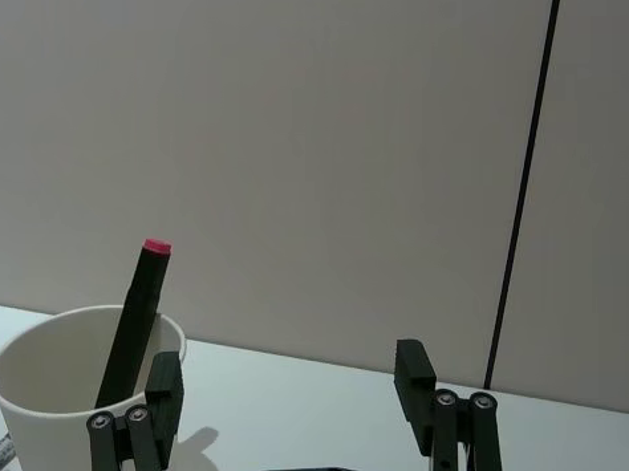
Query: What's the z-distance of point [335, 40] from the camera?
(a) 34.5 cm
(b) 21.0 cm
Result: (a)
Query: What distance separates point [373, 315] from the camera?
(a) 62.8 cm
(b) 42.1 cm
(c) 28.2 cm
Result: (b)
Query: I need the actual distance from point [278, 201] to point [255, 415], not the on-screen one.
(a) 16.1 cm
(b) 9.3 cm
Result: (a)
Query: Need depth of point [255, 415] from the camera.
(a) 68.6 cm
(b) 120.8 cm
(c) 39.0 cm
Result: (c)
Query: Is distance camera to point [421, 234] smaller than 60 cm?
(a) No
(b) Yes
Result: (b)
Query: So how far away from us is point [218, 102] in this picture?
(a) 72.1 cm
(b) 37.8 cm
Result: (b)
